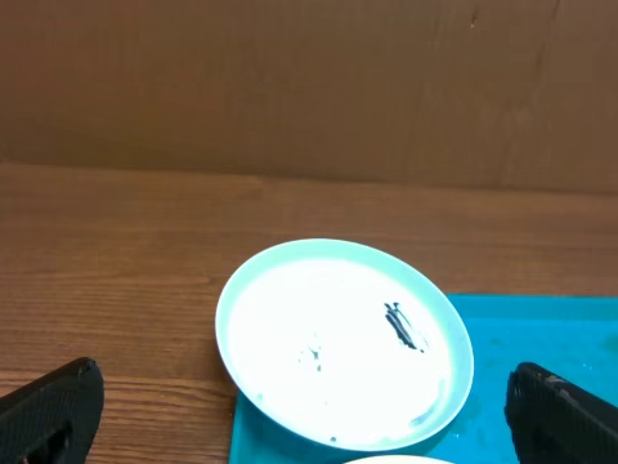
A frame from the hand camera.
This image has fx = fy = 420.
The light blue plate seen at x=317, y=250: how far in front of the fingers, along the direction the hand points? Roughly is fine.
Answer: Still 0.25 m.
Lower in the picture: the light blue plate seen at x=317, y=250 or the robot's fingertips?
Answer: In the picture, the robot's fingertips appear lower than the light blue plate seen at x=317, y=250.
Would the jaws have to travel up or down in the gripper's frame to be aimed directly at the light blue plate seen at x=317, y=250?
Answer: Move the gripper down.
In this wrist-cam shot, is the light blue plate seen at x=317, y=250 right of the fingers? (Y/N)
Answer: Y
